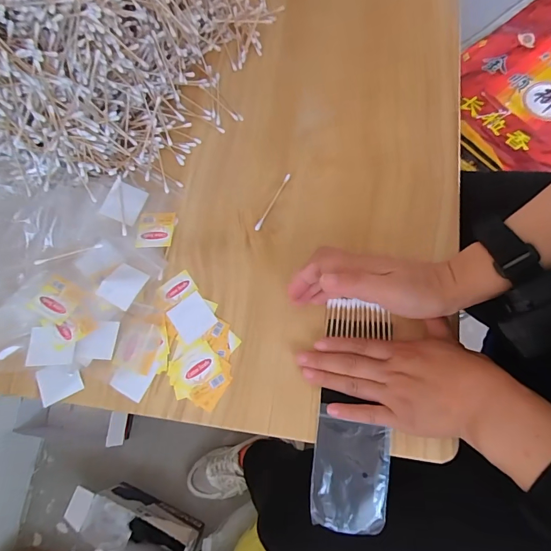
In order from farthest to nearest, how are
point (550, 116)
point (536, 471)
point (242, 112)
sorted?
1. point (550, 116)
2. point (242, 112)
3. point (536, 471)

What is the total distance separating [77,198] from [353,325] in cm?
33.2

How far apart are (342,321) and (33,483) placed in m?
0.952

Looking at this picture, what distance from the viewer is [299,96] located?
1.483 feet

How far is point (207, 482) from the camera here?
30.98 inches

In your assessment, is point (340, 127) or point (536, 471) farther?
point (340, 127)

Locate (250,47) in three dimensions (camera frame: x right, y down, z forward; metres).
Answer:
(-0.031, -0.282, 0.476)

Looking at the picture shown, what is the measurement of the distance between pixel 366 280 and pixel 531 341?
0.123 metres

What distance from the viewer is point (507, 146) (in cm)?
93.3

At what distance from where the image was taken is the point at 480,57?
1016 millimetres

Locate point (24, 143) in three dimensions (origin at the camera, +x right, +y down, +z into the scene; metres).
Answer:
(-0.273, -0.143, 0.419)

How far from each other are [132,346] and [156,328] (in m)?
0.030

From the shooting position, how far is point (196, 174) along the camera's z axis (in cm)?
44.2

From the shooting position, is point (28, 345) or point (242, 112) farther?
point (242, 112)

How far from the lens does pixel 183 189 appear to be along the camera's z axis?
438 millimetres

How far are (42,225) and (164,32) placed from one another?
0.823ft

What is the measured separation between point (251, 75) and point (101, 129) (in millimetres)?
189

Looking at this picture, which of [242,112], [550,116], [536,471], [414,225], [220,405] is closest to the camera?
[536,471]

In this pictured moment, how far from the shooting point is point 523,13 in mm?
1041

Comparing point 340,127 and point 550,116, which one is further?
point 550,116

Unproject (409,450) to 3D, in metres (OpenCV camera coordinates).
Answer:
(0.115, 0.150, 0.326)

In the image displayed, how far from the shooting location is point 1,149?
16.98 inches

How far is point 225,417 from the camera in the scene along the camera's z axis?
0.355m
